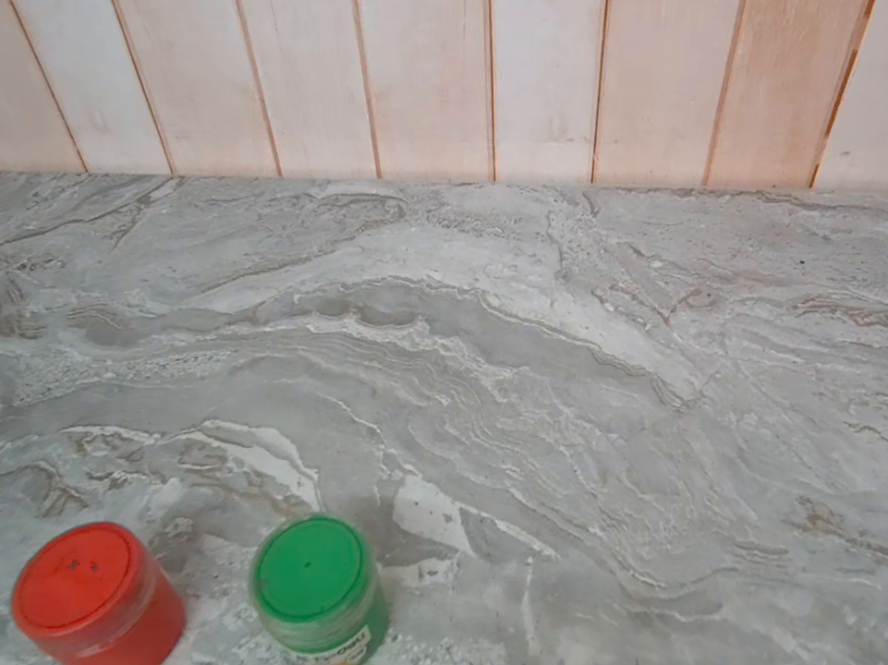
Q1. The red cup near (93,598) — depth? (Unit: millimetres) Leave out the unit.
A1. 169

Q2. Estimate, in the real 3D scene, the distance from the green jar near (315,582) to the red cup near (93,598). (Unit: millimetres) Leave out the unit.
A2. 60

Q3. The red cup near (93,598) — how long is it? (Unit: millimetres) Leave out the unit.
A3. 46

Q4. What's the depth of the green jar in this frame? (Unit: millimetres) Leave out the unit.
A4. 169

